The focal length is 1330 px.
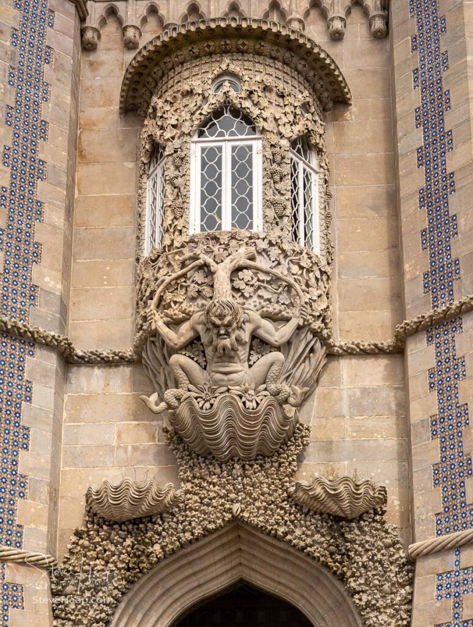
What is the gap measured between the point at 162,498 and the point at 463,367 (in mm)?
3371

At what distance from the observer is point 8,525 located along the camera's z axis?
528 inches

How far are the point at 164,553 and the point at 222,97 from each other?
205 inches

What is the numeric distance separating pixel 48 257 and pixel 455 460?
5.02m

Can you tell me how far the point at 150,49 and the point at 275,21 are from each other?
4.95ft

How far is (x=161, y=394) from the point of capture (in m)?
14.4

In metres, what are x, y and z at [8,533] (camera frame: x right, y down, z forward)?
(-2.30, 2.21, 13.38)

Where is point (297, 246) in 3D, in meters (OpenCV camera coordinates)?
(0.68, -0.74, 14.66)

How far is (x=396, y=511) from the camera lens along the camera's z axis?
13.9 m

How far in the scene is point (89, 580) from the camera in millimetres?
13633

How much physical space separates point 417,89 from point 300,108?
136cm

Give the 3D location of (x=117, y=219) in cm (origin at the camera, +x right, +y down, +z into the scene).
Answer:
(-141, -111, 1562)

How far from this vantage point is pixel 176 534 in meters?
13.8

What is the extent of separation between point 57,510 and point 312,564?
276cm

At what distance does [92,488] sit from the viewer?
14.0 m

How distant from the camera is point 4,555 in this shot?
1320 centimetres

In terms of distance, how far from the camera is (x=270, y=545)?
13.9 meters

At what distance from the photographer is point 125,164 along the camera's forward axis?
1591 centimetres

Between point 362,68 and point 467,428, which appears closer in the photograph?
point 467,428
